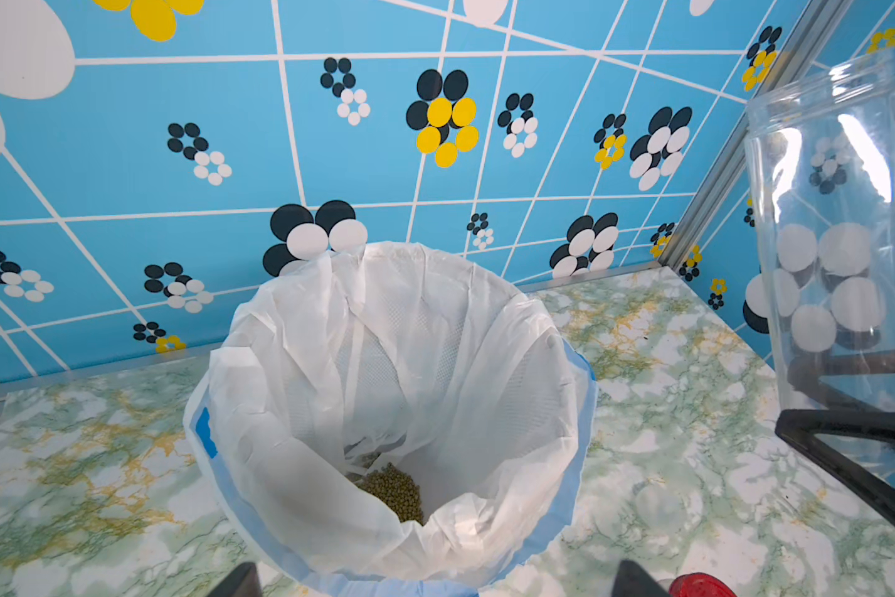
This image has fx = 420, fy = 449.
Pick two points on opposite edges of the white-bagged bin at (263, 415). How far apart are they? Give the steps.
Real size: about 25.3 cm
Edge pixels: (305, 585), (487, 270)
Size in the image = sqrt((487 - 305)^2 + (585 - 270)^2) = 364 px
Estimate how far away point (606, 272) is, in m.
0.89
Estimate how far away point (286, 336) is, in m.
0.31
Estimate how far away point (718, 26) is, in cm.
60.0
